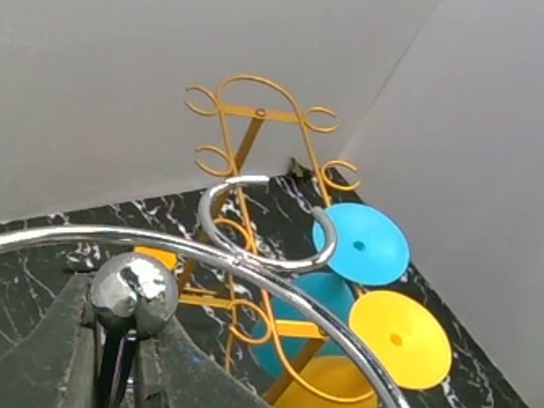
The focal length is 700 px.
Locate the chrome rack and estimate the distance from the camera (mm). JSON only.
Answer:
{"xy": [133, 288], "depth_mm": 111}

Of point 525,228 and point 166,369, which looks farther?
point 525,228

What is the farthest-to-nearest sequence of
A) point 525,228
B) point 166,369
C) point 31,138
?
point 525,228
point 31,138
point 166,369

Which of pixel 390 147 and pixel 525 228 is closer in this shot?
pixel 525 228

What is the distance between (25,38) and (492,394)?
30.03 inches

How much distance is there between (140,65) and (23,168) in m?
0.19

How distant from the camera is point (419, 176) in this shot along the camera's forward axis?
1.11 m

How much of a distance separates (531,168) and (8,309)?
0.68 meters

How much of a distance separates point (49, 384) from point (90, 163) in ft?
2.67

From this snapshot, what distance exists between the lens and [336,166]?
4.027 feet

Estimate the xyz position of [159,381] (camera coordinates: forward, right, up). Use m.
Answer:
(0.090, -0.015, -0.023)

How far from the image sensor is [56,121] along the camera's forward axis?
78.1cm

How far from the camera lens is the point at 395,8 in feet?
3.25

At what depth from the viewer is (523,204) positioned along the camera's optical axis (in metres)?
0.99

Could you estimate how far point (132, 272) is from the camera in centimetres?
11.1

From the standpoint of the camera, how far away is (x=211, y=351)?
33.59 inches

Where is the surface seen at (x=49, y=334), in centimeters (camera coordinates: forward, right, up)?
(10.6, -3.5, -2.0)

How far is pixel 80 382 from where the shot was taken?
9.1 cm
